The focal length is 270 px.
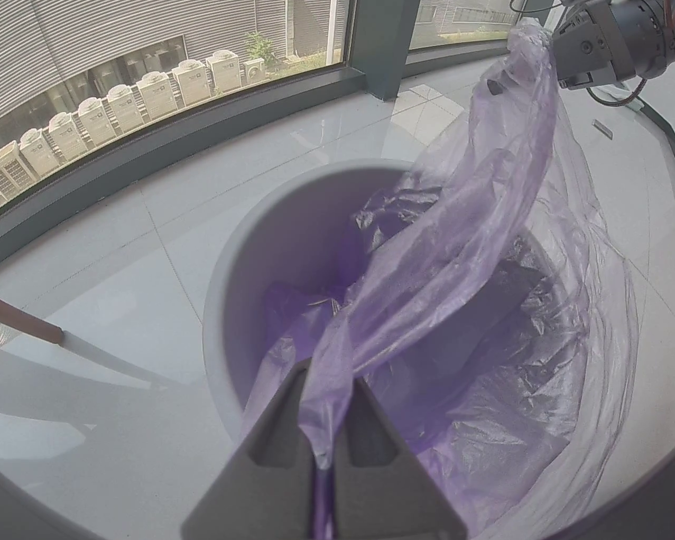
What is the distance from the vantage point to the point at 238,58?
0.510m

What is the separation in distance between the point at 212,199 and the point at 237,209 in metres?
0.057

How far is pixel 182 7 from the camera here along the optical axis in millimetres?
348

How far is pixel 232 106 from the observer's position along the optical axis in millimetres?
546

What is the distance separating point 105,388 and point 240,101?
0.647 meters

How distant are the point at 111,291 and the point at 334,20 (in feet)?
2.678

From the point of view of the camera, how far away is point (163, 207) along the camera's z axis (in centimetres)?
45.8

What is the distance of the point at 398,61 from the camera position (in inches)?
22.96

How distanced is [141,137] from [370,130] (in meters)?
0.551

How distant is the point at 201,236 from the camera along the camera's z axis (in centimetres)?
44.5

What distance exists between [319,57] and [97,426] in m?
0.942

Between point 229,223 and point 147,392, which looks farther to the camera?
point 229,223

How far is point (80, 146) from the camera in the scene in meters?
0.413

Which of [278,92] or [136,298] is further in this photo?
[278,92]

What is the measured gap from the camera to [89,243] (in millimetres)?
403

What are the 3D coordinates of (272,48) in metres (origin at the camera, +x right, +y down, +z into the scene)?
(-0.157, -0.546, 0.534)

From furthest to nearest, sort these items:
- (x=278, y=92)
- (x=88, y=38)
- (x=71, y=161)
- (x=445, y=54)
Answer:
(x=445, y=54) → (x=278, y=92) → (x=71, y=161) → (x=88, y=38)

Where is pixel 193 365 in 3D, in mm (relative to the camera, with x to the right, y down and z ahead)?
(-200, 142, 357)

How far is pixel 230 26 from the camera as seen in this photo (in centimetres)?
43.7

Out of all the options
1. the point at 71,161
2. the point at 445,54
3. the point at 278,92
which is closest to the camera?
the point at 71,161

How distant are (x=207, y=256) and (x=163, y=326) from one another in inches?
5.26

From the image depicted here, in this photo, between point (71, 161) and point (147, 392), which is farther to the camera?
point (71, 161)

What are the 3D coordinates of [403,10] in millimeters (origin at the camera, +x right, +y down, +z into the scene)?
(167, -581, 450)
